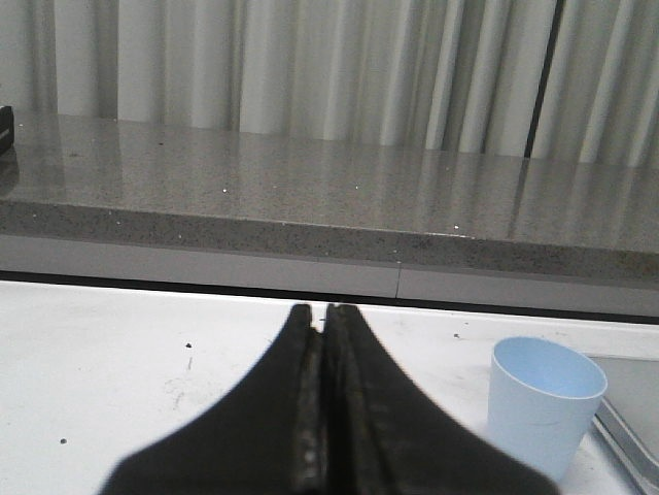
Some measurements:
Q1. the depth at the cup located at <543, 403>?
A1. 33.0 centimeters.

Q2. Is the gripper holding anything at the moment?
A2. No, the gripper doesn't appear to be holding anything.

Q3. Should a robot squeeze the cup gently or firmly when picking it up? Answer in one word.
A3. Gently

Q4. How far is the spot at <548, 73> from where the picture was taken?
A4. 102.6 centimeters.

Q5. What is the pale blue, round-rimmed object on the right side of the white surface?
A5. It is a cup.

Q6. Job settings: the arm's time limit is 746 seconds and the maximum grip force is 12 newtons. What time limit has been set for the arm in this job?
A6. The arm's time limit is 746 seconds.

